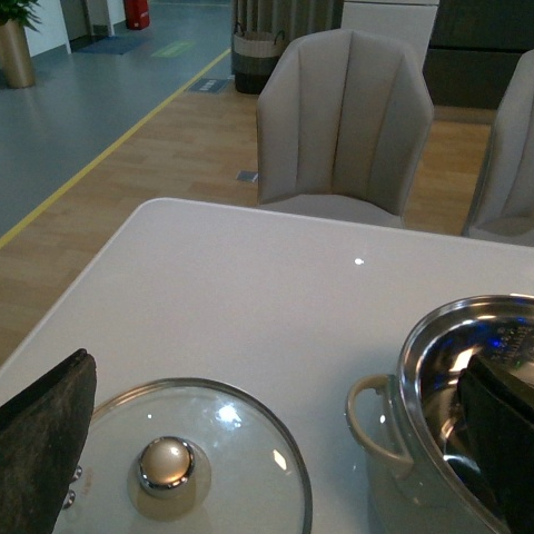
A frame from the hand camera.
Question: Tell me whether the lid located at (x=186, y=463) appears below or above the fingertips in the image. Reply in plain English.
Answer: The lid located at (x=186, y=463) appears below the fingertips in the image.

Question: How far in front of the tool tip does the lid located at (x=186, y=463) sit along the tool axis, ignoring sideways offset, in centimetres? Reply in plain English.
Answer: In the gripper's forward direction, the gap from the tips to the lid located at (x=186, y=463) measures 14.9 centimetres.

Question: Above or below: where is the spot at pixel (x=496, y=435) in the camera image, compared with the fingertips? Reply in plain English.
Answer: In the camera image, the spot at pixel (x=496, y=435) is below the fingertips.

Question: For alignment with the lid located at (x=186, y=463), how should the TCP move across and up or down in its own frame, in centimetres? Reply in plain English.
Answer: Aligning the claw with the lid located at (x=186, y=463) in the gripper frame takes 4.6 centimetres to the left and 23.1 centimetres down.

